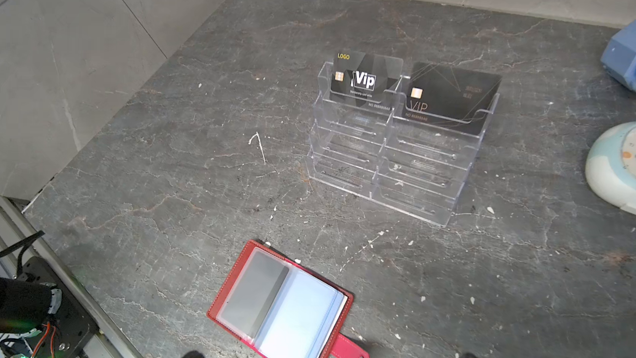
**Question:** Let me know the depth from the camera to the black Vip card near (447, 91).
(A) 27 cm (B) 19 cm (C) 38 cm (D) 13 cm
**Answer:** (A)

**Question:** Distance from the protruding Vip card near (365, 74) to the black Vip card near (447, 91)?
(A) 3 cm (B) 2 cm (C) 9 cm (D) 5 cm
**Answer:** (C)

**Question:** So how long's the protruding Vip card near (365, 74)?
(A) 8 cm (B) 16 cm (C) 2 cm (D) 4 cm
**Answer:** (A)

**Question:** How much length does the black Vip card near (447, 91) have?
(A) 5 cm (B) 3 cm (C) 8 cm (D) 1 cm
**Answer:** (C)

